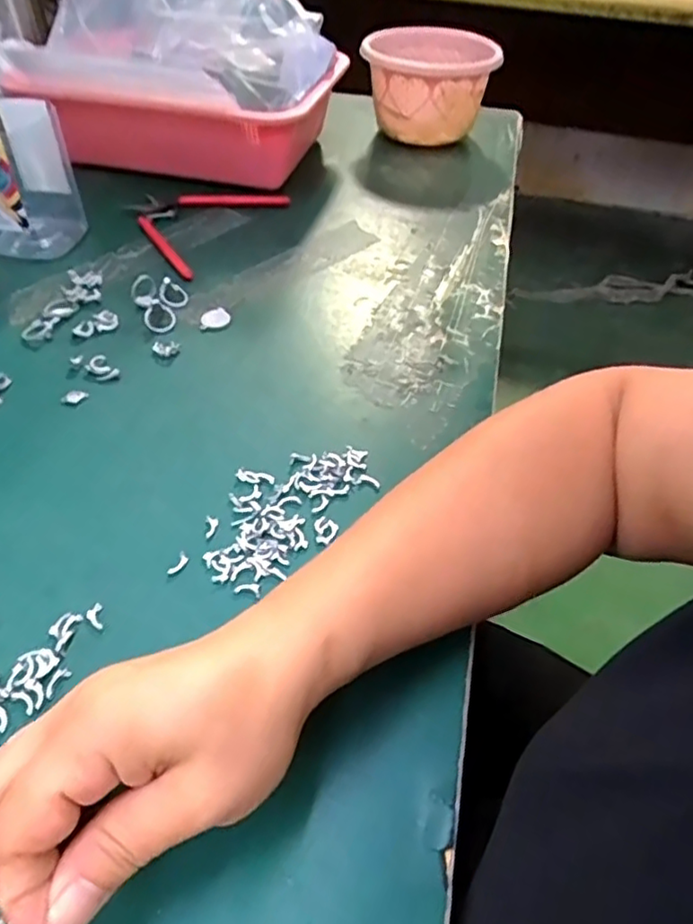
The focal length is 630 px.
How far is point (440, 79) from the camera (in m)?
0.638
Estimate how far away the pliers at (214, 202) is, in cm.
56.2
